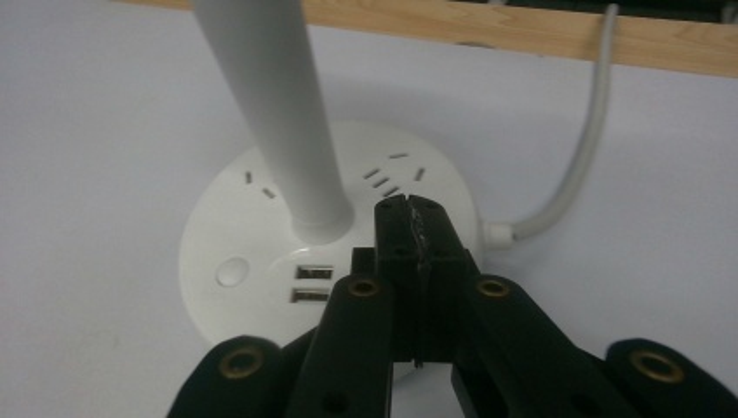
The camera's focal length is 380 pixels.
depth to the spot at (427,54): 25 cm
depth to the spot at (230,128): 23 cm
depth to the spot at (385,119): 22 cm
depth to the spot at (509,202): 18 cm
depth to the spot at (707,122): 19 cm
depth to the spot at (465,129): 21 cm
